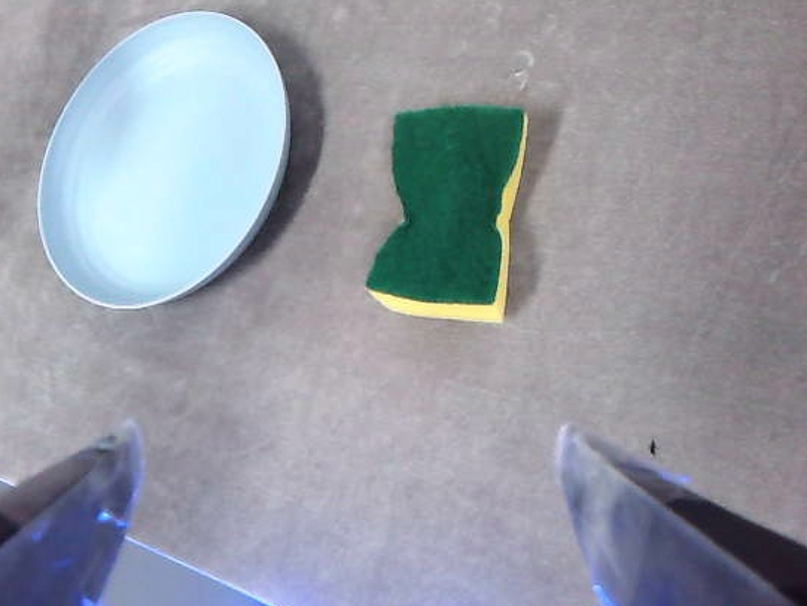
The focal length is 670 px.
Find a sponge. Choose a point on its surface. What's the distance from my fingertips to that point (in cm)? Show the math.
Where the fingertips would meet: at (352, 444), depth ≈ 13.4 cm
Sponge: at (441, 265), depth ≈ 31.4 cm
Forward = object depth - fingertip depth = 31.4 - 13.4 = 18.0 cm
Right of the fingertips ≈ 4.2 cm
Down from the fingertips ≈ -4.9 cm
Straight-line distance = √(forward² + right² + down²) = √(18.0² + 4.2² + (-4.9)²) = 19.1 cm
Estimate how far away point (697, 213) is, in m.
0.30
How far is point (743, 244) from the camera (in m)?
0.29
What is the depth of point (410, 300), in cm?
32.3
